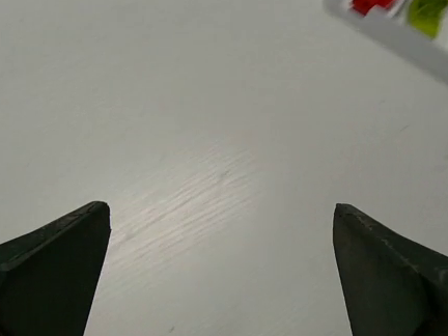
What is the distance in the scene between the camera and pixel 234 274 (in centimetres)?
35.9

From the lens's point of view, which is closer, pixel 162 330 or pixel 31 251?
pixel 31 251

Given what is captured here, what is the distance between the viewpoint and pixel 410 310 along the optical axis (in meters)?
0.082

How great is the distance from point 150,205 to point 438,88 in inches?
13.27

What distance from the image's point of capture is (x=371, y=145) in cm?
41.4

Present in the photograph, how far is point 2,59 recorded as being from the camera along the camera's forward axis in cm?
41.2

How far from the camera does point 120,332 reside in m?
0.336

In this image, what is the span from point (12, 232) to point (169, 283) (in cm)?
14.3

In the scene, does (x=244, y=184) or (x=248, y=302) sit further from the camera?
(x=244, y=184)

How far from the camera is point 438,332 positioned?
2.82 inches

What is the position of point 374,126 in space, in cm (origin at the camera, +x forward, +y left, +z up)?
(42.2, -15.8, 4.3)

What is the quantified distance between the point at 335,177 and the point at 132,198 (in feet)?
0.643

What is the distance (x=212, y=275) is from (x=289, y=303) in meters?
0.072

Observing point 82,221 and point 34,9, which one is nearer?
point 82,221

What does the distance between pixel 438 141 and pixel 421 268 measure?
0.388 meters

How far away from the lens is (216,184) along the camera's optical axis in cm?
38.6

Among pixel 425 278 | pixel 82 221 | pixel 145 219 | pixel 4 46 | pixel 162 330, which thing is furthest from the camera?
pixel 4 46

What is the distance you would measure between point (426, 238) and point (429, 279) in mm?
347

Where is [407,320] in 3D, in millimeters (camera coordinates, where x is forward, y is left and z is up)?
(84, -39, -32)

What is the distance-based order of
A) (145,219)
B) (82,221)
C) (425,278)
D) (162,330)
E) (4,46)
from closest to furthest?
1. (425,278)
2. (82,221)
3. (162,330)
4. (145,219)
5. (4,46)

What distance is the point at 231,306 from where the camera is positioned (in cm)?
35.0

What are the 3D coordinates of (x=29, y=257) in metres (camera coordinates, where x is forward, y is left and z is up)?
(0.095, 0.045, -0.021)

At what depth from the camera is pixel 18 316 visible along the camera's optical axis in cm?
9.1
